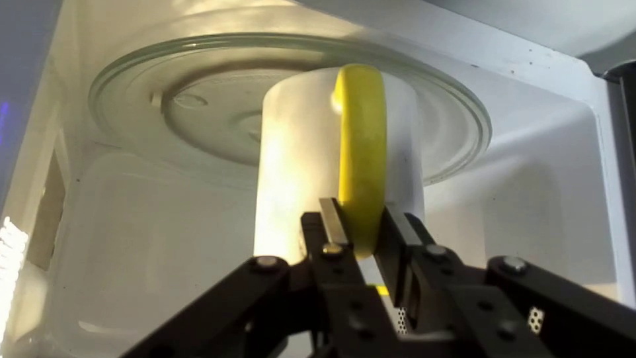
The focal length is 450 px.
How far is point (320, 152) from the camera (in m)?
0.179
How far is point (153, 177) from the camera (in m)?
0.432
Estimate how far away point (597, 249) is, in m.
0.247
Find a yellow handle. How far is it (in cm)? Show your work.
Location: (358, 90)
Endpoints: (358, 64), (366, 256)
Size in the image = √((366 − 358)² + (256 − 64)²) = 192 px
Actual size ≈ 7.3 cm
Distance = focal length × actual size ÷ size in the image = 450 × 7.3 ÷ 192 = 17.1 cm
